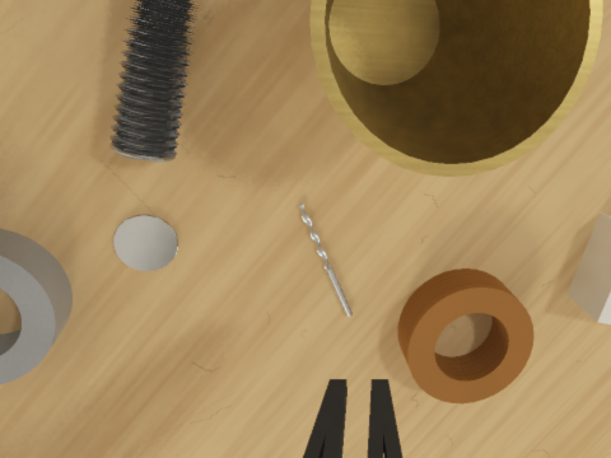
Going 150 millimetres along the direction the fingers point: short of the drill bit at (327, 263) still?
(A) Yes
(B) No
(B)
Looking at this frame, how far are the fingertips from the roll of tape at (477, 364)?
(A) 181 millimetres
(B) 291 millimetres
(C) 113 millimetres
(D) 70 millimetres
(C)
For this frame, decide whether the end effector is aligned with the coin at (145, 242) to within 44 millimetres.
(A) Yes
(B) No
(B)
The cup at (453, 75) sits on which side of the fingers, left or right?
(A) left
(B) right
(B)
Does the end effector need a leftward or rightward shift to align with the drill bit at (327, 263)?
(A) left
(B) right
(A)
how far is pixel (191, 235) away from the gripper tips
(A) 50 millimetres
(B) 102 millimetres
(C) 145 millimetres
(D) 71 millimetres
(B)
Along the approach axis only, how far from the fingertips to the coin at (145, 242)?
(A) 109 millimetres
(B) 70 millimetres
(B)
